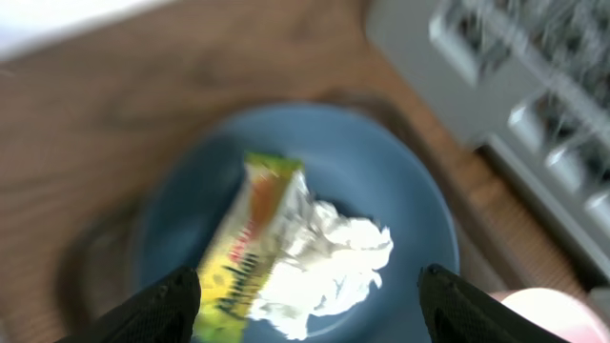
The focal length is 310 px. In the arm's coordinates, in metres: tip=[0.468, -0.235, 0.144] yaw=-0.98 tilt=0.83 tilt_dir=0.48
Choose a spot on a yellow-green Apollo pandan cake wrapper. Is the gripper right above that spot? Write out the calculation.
Yellow-green Apollo pandan cake wrapper: at (242, 252)
Spot straight below the gripper: (285, 285)
Offset right in the picture ≈ -0.029 m
Offset up in the picture ≈ 0.020 m
Picture right, in the arm's axes = (cos(yaw), sin(yaw)) = (cos(-0.98), sin(-0.98)) = (0.557, -0.830)
Picture up, in the arm's axes = (-sin(yaw), cos(yaw)) = (0.830, 0.557)
Move = offset right × picture right + offset up × picture up = -0.029 × (0.557, -0.830) + 0.020 × (0.830, 0.557) = (0.000, 0.035) m
Goal = tip + move = (0.468, -0.235) + (0.000, 0.035) = (0.468, -0.200) m
Distance to move = √(0.000² + 0.035²) = 0.035 m
Lined up (within 0.02 m)? 0.035 ≥ 0.02, so no
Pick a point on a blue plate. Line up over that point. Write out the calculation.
Blue plate: at (365, 172)
Spot straight below the gripper: (285, 285)
Offset right in the picture ≈ 0.060 m
Offset up in the picture ≈ 0.082 m
Picture right, in the arm's axes = (cos(yaw), sin(yaw)) = (cos(-0.98), sin(-0.98)) = (0.557, -0.830)
Picture up, in the arm's axes = (-sin(yaw), cos(yaw)) = (0.830, 0.557)
Move = offset right × picture right + offset up × picture up = 0.060 × (0.557, -0.830) + 0.082 × (0.830, 0.557) = (0.101, -0.004) m
Goal = tip + move = (0.468, -0.235) + (0.101, -0.004) = (0.569, -0.239) m
Distance to move = √(0.101² + (-0.004)²) = 0.101 m
Lined up before the move (within 0.02 m)? 0.101 ≥ 0.02, so no
